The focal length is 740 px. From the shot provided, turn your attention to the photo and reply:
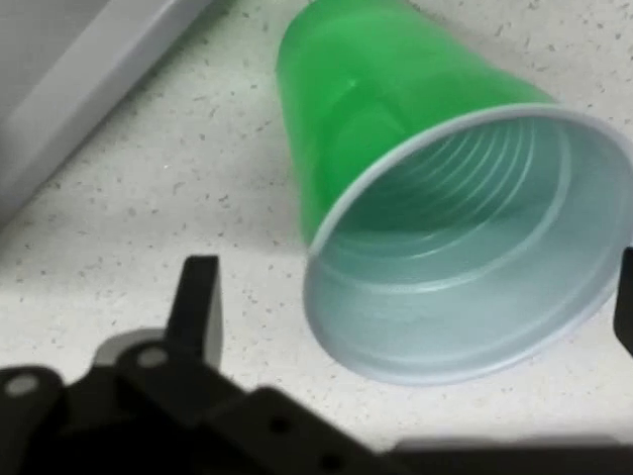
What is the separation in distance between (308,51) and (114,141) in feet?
0.293

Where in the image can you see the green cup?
[445,176]

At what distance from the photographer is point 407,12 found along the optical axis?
238 millimetres

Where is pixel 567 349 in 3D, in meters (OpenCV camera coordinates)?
(0.142, 0.063, 0.429)

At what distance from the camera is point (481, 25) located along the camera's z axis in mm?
281

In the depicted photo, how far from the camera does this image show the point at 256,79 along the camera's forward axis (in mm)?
271

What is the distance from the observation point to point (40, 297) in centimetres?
31.2

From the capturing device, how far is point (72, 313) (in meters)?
0.323

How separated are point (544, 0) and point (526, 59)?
0.024m

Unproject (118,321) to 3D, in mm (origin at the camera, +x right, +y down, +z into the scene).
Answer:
(-90, 38, 333)

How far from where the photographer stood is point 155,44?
234mm

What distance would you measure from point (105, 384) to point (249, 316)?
24.1cm

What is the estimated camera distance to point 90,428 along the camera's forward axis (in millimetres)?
104

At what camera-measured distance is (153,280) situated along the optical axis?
1.057 feet

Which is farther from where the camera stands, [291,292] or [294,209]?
[291,292]

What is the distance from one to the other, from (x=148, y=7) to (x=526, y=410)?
1.131 feet

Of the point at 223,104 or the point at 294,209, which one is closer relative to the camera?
the point at 223,104

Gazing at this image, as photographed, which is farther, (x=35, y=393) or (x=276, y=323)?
(x=276, y=323)
